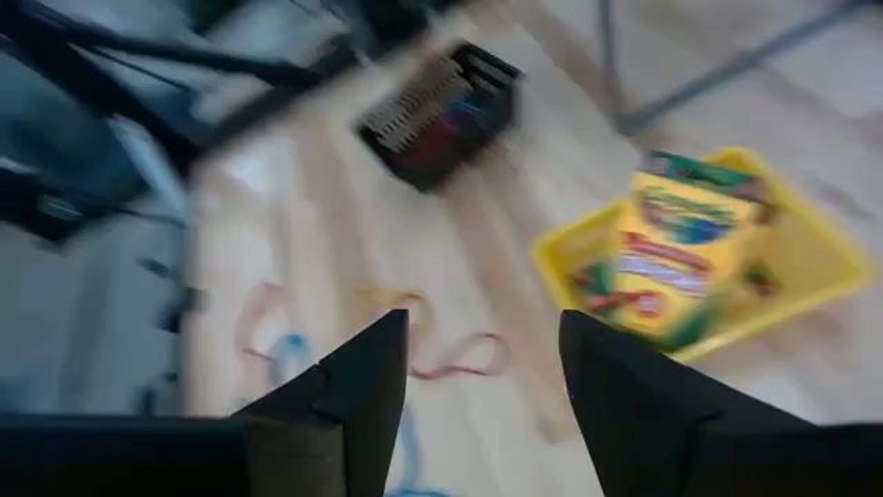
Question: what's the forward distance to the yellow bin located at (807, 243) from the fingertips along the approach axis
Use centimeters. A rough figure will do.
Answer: around 16 cm

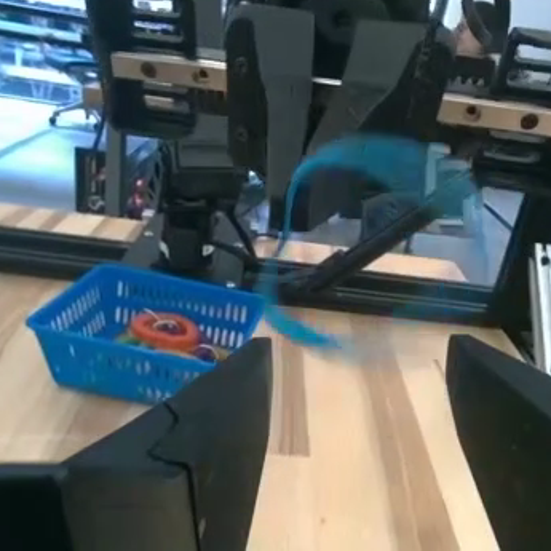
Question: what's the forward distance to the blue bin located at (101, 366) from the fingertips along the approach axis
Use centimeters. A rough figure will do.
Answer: around 22 cm

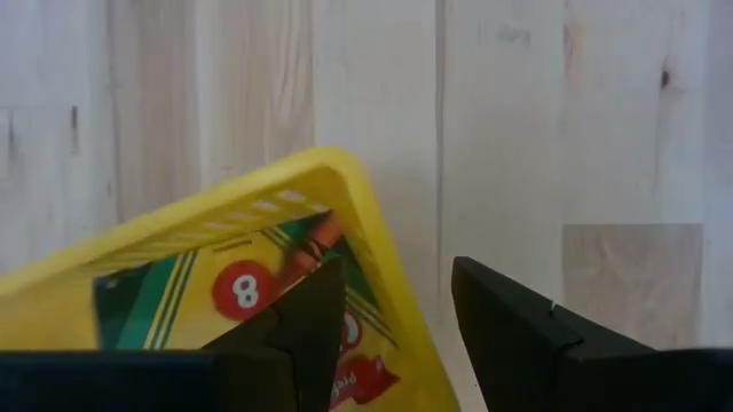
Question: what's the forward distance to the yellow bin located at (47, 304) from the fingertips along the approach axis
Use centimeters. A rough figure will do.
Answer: around 2 cm

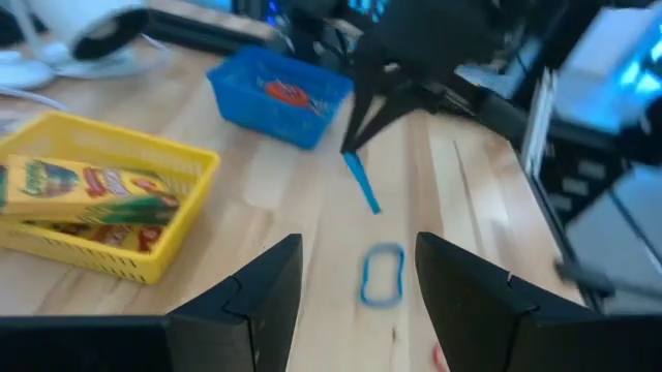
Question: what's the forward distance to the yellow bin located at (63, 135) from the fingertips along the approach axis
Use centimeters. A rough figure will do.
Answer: around 19 cm

